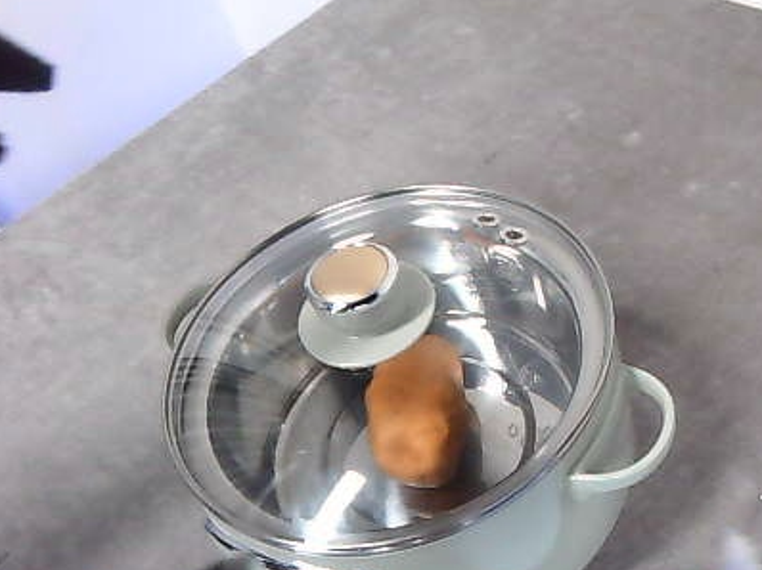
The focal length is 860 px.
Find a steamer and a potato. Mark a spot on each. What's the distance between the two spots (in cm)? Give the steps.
Steamer: at (445, 536), depth ≈ 39.1 cm
Potato: at (420, 414), depth ≈ 46.5 cm
Difference across the image ≈ 5.8 cm
Depth difference = 46.5 - 39.1 = 7.4 cm
Total distance = √(difference across the image² + depth difference²) = √(5.8² + 7.4²) = 9.4 cm
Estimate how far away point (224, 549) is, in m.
0.439
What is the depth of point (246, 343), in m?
0.507
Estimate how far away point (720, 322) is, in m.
0.592
